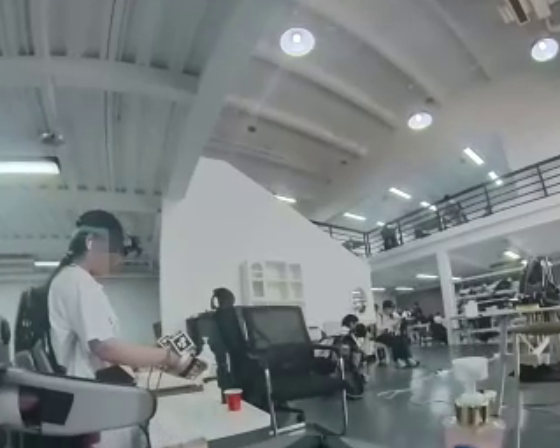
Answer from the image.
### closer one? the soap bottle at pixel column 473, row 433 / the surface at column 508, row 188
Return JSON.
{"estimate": "soap bottle at pixel column 473, row 433"}

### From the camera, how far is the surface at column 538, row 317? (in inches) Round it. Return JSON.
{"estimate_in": 45}

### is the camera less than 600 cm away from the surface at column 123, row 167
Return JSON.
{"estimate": true}

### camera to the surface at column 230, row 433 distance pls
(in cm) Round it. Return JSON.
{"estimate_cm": 69}

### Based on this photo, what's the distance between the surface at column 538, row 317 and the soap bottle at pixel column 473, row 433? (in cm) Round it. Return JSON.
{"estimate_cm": 174}

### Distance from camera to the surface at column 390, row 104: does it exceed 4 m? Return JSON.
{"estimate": true}

